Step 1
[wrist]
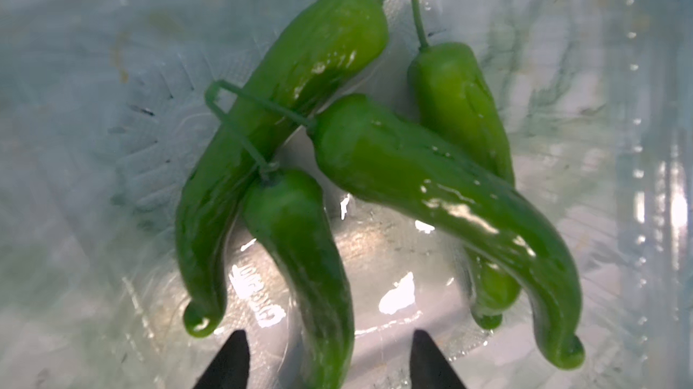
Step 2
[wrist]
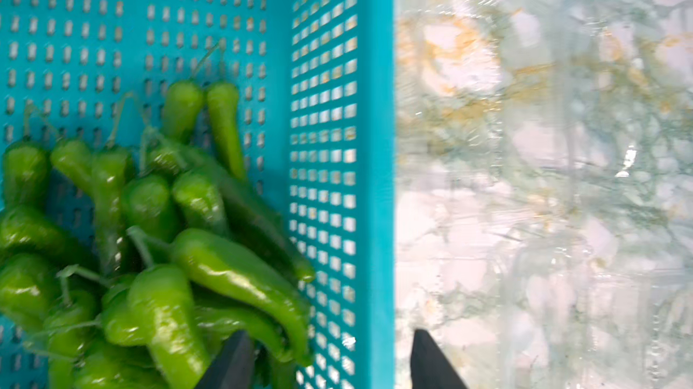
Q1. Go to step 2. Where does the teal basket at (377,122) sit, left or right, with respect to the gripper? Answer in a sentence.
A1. For the teal basket at (377,122), it's right.

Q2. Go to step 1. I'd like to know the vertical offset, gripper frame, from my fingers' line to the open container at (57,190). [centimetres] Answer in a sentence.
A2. Offset is 3.5 centimeters up.

